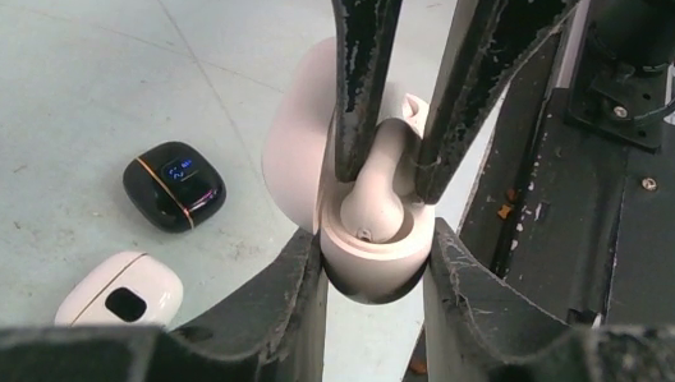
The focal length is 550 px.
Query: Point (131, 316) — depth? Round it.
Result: I'd say 0.26 m.
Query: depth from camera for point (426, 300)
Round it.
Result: Depth: 0.12 m.
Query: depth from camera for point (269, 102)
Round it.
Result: Its depth is about 0.37 m.
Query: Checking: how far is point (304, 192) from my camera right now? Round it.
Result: It's about 0.11 m away.
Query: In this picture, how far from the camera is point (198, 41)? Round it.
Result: It's 0.40 m away.
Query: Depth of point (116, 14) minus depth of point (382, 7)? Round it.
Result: I'd say 0.32 m.
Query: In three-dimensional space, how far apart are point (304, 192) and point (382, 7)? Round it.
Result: That's roughly 0.04 m.
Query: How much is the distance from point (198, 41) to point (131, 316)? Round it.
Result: I get 0.21 m.
